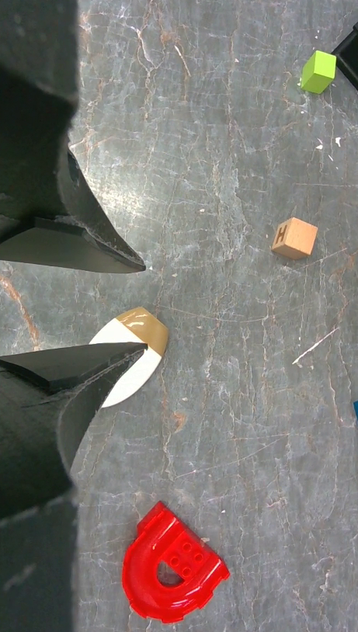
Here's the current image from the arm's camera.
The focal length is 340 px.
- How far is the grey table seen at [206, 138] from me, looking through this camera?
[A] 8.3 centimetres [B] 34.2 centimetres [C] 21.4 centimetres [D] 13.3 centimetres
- B
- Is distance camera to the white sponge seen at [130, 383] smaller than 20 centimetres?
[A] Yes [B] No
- B
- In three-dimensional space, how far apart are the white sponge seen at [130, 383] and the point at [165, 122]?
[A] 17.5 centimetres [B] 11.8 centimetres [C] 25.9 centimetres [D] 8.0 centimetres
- C
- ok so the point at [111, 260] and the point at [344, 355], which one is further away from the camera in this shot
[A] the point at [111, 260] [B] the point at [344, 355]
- B
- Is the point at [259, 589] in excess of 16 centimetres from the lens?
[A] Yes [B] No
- A
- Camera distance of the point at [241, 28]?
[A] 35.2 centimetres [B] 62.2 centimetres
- A
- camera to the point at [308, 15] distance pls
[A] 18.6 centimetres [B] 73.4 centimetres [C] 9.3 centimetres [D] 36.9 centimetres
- D
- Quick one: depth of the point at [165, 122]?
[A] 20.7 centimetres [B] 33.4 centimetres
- B
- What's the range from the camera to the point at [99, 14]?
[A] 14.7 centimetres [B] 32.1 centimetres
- B
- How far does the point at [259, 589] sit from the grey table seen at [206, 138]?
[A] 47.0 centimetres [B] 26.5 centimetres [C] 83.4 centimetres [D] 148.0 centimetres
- A
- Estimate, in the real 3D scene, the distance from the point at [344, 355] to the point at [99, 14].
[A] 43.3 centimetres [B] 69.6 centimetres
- A
